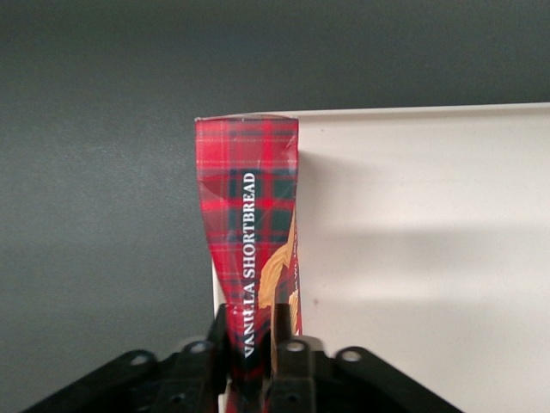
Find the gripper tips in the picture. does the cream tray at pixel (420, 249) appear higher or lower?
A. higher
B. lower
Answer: A
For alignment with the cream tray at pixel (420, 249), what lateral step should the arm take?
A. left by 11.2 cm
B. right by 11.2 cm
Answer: B
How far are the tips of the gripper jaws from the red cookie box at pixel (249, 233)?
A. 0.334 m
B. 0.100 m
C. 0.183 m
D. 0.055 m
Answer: D
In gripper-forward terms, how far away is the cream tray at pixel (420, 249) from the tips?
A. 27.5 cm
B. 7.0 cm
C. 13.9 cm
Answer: B
